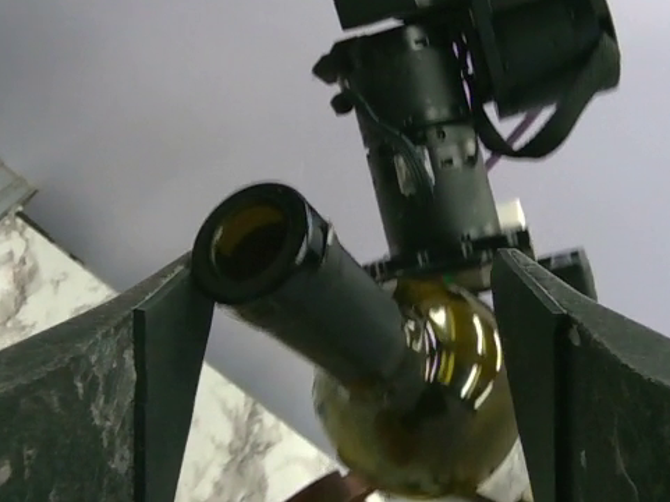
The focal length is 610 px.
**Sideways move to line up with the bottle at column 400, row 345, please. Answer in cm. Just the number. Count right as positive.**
1.2

